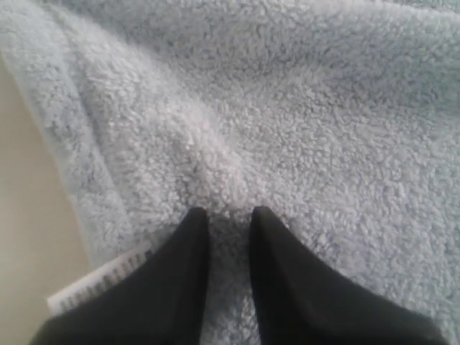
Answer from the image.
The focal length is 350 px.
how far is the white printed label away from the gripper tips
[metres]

0.043 m, roughly.

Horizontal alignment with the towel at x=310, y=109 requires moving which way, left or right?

Looks like right.

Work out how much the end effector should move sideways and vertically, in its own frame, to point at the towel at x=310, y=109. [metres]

You'd move 0.032 m to the right and 0.039 m up.

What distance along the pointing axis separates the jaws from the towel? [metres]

0.041 m along the approach axis.

